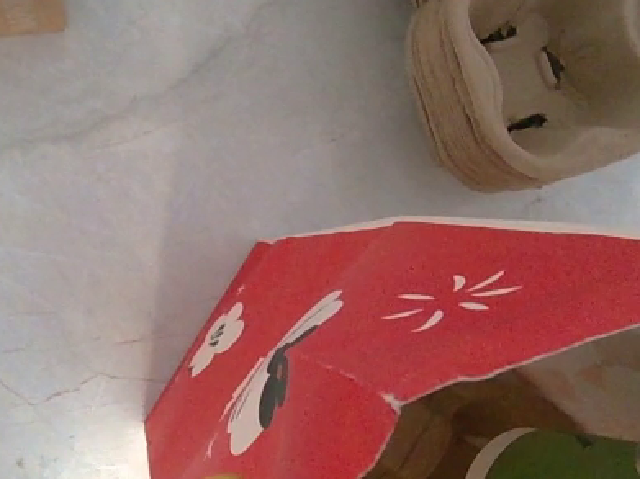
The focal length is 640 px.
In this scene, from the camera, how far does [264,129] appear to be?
34.0cm

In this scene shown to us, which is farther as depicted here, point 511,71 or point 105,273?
point 511,71

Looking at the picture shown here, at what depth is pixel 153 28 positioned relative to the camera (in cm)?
32.5

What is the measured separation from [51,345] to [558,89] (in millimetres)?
282

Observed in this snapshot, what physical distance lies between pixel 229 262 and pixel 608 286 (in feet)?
0.841

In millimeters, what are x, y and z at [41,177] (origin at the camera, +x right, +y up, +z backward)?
(-135, 30, -302)

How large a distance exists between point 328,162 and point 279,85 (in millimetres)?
48

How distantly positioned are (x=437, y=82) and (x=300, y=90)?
0.263 feet

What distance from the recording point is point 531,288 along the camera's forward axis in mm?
94

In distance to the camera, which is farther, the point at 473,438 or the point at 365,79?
the point at 365,79

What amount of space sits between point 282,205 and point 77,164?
0.106m

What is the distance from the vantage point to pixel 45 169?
11.92 inches

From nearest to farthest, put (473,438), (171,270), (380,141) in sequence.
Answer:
(473,438) → (171,270) → (380,141)

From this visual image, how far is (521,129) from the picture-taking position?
1.091 feet

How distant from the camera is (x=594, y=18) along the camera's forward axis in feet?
1.056

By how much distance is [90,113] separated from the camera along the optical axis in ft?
1.023

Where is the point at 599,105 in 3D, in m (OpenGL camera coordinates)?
(0.135, 0.065, -0.330)

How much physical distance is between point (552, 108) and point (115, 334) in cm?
24.6

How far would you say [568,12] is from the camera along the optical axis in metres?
0.330

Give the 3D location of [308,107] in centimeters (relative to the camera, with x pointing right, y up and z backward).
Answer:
(-0.7, 7.1, -34.8)

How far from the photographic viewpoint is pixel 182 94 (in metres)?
0.327

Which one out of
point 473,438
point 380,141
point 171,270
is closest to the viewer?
point 473,438

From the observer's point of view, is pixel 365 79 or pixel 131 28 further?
pixel 365 79
